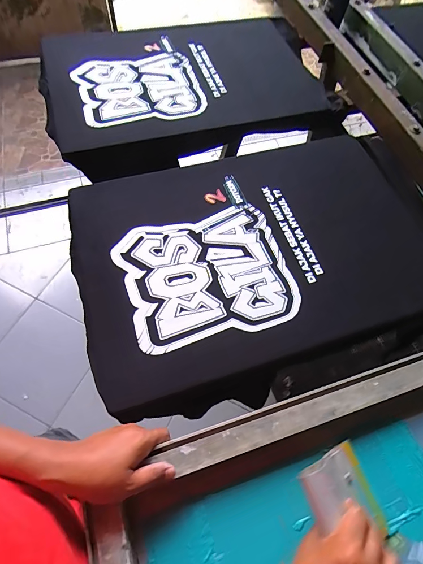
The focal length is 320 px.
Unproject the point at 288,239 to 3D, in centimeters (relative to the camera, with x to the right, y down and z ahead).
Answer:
(13.4, -7.4, 55.8)

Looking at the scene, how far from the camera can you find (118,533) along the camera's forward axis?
0.34 metres

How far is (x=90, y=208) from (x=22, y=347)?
1.17 meters

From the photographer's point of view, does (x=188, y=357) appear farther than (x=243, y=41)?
No

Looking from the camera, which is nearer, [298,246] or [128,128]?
[298,246]

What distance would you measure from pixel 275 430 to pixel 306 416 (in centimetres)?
4.4

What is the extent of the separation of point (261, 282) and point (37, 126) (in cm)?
190.6

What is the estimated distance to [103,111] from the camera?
0.65 metres

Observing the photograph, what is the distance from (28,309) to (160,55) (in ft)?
3.87

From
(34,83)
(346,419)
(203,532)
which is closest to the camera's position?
(203,532)

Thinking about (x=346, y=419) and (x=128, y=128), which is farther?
(x=128, y=128)

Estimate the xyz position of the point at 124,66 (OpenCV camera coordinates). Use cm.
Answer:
(-19.5, -48.3, 71.4)

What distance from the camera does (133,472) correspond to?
349mm

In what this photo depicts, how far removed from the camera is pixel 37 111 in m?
1.92

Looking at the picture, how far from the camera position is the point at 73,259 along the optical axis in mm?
546

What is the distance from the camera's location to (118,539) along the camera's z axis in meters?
0.34

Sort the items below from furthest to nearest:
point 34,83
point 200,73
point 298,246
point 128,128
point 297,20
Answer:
point 34,83 > point 297,20 > point 200,73 > point 128,128 > point 298,246

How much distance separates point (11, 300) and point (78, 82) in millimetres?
1113

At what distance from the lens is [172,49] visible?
2.511 ft

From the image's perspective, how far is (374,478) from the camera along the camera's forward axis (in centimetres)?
40.3

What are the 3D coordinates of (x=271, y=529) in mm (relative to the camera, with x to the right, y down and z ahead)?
(71, 294, 377)

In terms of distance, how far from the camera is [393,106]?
66.2 cm

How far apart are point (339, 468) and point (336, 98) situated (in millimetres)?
758
